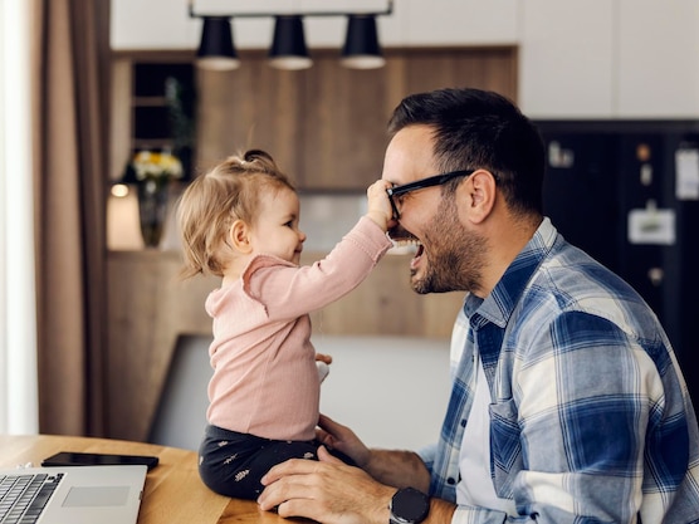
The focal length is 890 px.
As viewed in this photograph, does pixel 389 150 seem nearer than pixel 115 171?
Yes

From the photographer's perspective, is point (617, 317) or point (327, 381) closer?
point (617, 317)

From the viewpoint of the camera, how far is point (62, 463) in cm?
147

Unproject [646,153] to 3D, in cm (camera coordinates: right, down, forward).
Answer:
(145, -53, 431)

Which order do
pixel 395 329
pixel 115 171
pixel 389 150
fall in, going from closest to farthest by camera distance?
1. pixel 389 150
2. pixel 395 329
3. pixel 115 171

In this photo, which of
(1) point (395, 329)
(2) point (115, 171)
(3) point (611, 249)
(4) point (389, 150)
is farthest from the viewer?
(2) point (115, 171)

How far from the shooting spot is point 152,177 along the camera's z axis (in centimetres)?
395

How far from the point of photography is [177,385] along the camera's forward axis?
3760 millimetres

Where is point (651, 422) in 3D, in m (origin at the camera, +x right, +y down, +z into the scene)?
(0.40, 0.21, 1.15)

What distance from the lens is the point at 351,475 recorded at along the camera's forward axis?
4.21ft

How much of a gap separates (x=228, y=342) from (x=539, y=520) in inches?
22.7

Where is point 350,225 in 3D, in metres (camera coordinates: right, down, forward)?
(0.00, -0.23, 5.63)

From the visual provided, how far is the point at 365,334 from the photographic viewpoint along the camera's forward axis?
361 centimetres

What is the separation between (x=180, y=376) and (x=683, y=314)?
8.04 ft

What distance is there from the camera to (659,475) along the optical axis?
3.83 feet

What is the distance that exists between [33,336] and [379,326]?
132cm

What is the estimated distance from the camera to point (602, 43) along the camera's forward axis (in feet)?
15.3

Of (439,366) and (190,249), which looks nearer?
(190,249)

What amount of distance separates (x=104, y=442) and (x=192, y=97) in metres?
3.91

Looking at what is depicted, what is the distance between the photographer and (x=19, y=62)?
115 inches

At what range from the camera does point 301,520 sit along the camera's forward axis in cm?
124

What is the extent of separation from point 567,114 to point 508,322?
11.9 feet

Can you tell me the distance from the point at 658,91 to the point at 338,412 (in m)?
2.44
